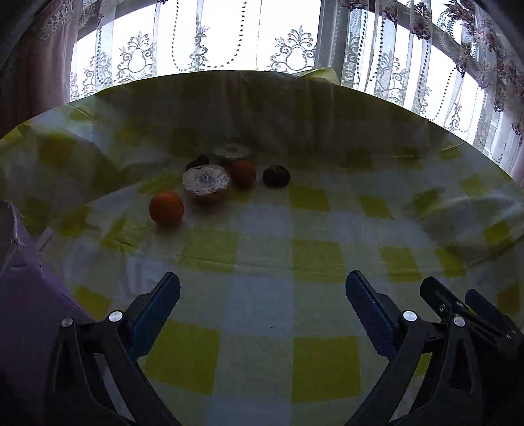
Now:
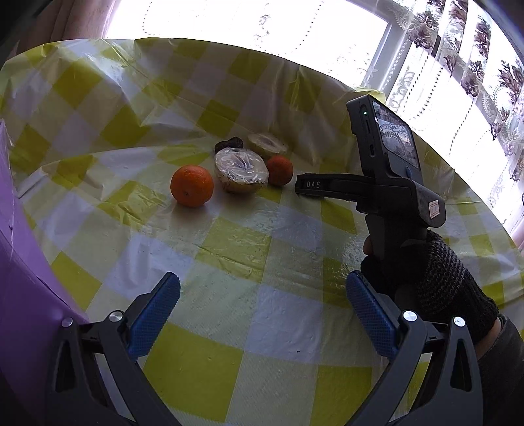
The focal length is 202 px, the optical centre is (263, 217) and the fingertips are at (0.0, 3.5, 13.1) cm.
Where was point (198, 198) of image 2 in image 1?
[172, 217]
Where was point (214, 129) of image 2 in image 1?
[183, 153]
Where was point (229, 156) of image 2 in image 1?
[193, 175]
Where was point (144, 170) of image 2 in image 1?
[130, 206]
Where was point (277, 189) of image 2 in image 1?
[244, 190]
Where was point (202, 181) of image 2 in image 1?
[170, 203]
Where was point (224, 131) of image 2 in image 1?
[192, 152]
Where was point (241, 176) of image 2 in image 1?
[204, 189]
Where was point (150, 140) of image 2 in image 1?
[130, 179]
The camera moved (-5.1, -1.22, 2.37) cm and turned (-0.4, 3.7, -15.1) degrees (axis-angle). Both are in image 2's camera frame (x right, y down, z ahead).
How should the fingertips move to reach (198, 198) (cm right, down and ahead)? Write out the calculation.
Same point in image 1: (172, 217)
Lens distortion: too large to triangulate
Depth by eye ≈ 18.0 cm
Right of the camera ≈ -6.0 cm
Down from the camera ≈ -1.8 cm
From the fingertips = (right, down, depth) − fingertips = (-6.0, -1.8, 18.0) − (0.0, 3.5, 13.1) = (-6.0, -5.3, 4.9) cm
Is that point where the fingertips would close? no
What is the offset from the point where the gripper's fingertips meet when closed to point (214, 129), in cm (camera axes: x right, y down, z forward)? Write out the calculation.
Same point in image 1: (183, 153)
Lens distortion: too large to triangulate
Depth by eye ≈ 31.1 cm
Right of the camera ≈ -8.3 cm
Down from the camera ≈ -14.8 cm
From the fingertips = (right, down, depth) − fingertips = (-8.3, -14.8, 31.1) − (0.0, 3.5, 13.1) = (-8.3, -18.3, 18.0) cm
Is that point where the fingertips would close? no
